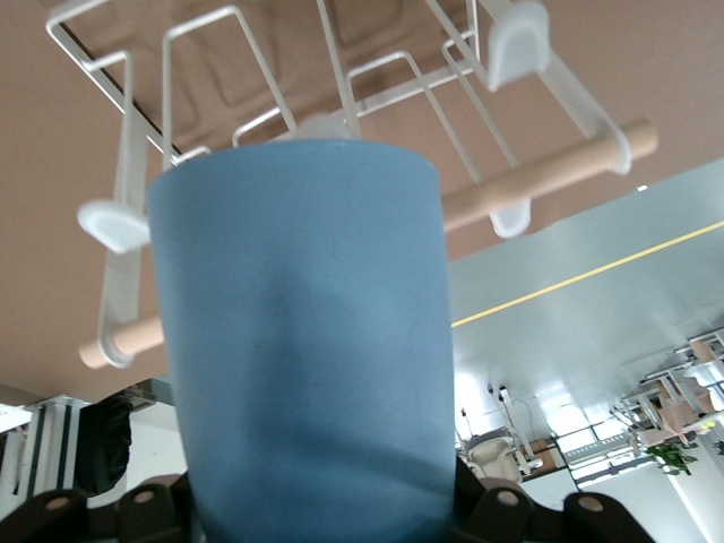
| further back: the spot at pixel (281,379) or the pale wooden rod at (543,174) | The pale wooden rod at (543,174) |
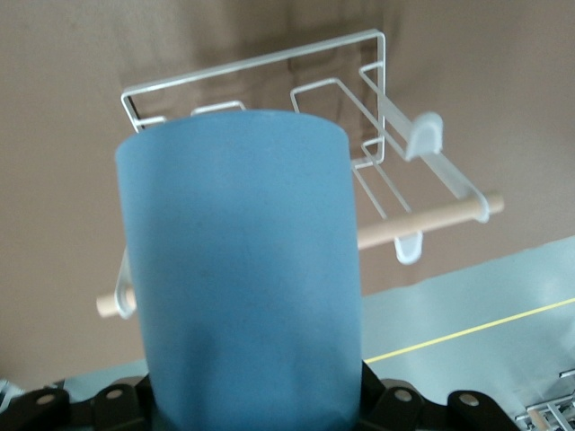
| further back: the light-blue cup at (242,278) or the spot at pixel (13,94) | The spot at pixel (13,94) |
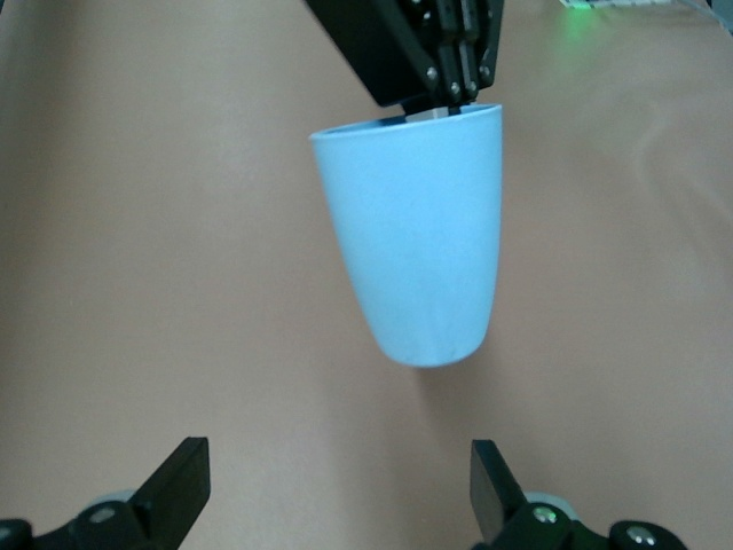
| further back: the spot at pixel (187,160) or the cup at (417,236) | The spot at pixel (187,160) |
